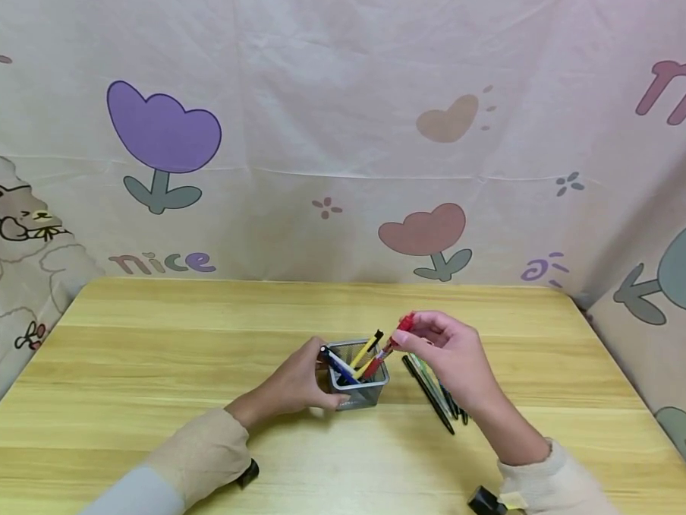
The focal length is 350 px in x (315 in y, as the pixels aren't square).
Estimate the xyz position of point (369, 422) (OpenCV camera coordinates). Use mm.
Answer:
(39, 271, 527)

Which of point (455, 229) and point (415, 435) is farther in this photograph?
point (455, 229)

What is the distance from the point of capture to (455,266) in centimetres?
72.0

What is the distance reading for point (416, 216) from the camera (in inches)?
23.74

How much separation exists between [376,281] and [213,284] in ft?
1.12

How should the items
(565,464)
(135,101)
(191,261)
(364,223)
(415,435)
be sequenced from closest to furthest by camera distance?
(565,464), (135,101), (415,435), (364,223), (191,261)

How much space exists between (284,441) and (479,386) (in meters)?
0.29

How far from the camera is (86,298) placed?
651 millimetres

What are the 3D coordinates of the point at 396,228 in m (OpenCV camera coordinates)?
(0.093, -0.057, 0.624)

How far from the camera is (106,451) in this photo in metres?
0.46

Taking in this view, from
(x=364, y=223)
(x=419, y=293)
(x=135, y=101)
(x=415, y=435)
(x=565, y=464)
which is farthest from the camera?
(x=419, y=293)

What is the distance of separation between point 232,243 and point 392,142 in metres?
0.34

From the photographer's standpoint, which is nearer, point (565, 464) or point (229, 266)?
point (565, 464)

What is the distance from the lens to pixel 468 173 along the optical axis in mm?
545

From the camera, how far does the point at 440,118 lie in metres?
0.46

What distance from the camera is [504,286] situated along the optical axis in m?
0.77

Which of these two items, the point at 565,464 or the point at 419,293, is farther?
the point at 419,293

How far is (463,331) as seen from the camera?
41.1 cm

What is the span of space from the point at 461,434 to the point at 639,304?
0.37 m

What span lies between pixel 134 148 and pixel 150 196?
9.4 centimetres

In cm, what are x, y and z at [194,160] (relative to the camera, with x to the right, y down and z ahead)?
(-21.2, -15.3, 48.7)

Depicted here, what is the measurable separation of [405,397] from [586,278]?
44.9 centimetres

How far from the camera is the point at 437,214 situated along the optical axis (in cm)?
60.3
